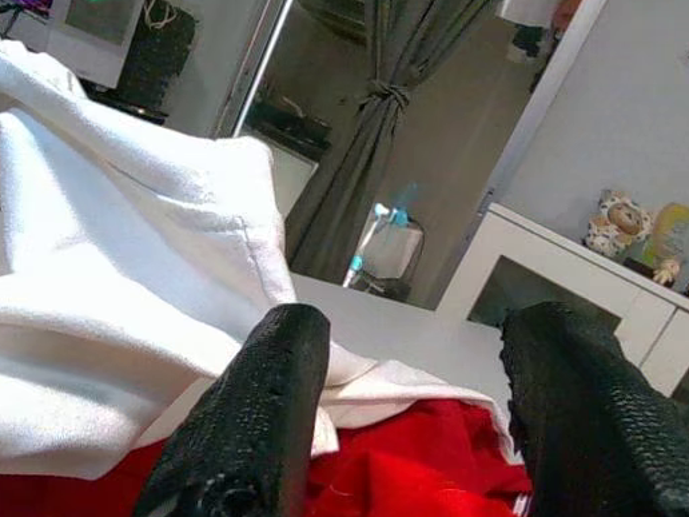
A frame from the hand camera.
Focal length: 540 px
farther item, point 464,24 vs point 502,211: point 464,24
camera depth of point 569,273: 96.4 cm
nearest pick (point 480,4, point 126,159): point 126,159
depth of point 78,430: 12.7 cm
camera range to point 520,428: 8.8 cm
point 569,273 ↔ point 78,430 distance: 96.1 cm
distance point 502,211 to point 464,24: 57.9 cm
